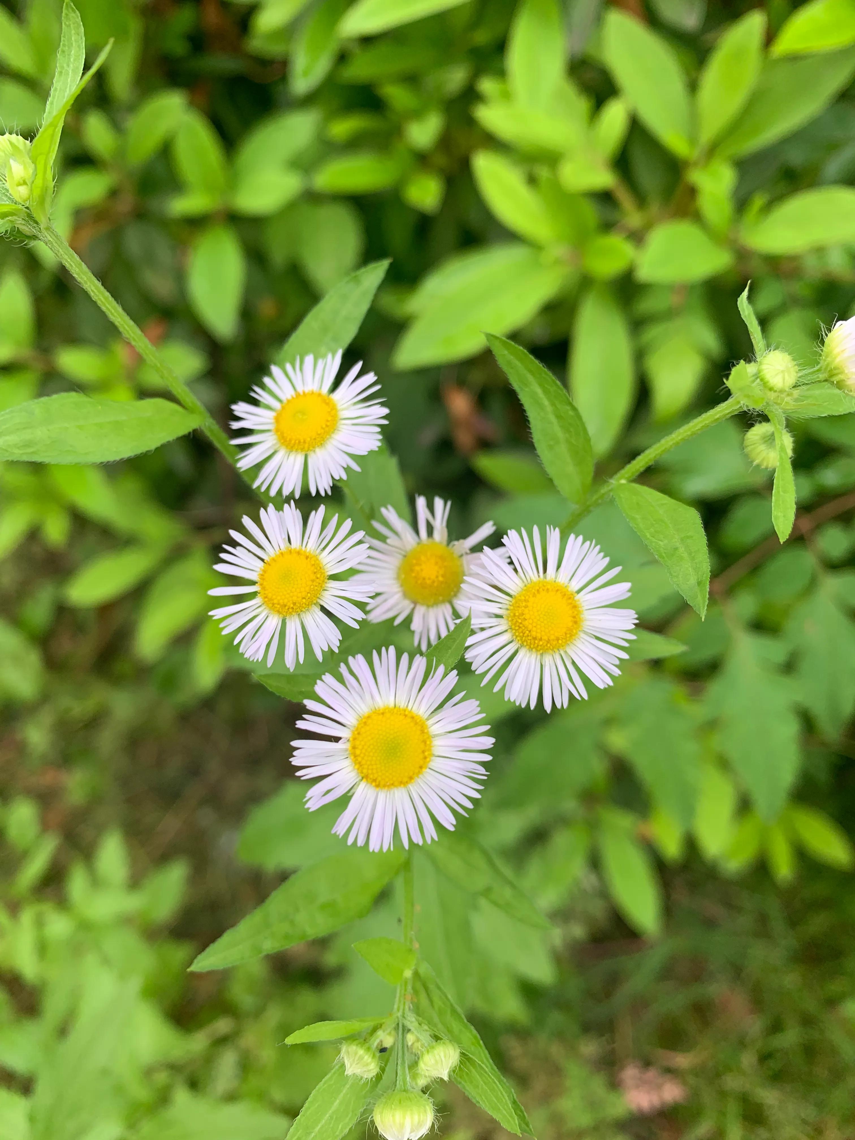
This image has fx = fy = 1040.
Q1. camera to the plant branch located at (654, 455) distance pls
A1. 9.9 centimetres

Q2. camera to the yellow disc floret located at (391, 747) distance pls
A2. 9.9 centimetres

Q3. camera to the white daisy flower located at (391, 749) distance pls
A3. 9.9 centimetres

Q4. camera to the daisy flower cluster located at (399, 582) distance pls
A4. 10.8 centimetres

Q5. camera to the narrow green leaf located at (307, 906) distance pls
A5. 10.7 centimetres

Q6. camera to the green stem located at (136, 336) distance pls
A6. 10.1 centimetres

